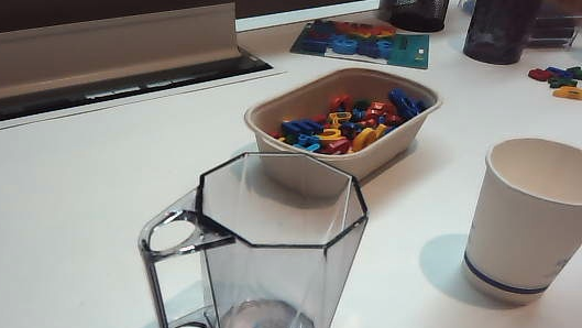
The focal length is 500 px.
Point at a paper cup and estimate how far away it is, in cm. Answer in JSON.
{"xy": [527, 223], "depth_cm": 27.8}
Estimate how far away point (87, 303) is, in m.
0.31
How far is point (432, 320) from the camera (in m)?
0.31
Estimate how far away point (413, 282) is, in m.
0.34
